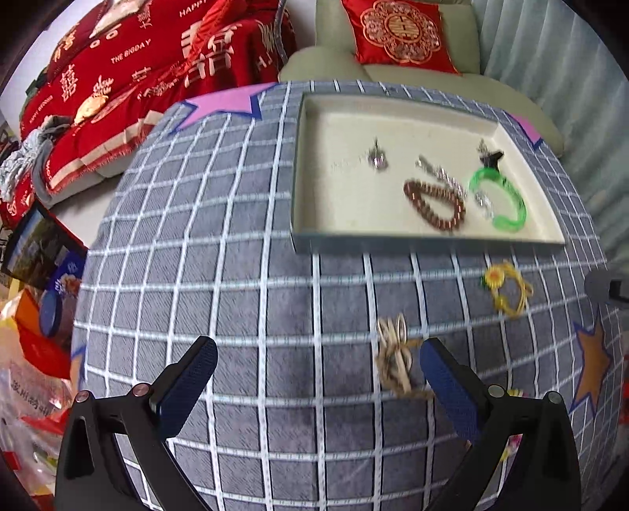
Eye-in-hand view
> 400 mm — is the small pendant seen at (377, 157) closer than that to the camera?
yep
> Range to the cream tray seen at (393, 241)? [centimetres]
16.1 cm
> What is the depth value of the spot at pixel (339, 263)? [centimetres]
18.3 cm
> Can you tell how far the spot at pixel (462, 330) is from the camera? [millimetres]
158 mm
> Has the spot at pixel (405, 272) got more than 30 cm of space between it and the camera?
nope
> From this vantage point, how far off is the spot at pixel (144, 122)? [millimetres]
601 mm
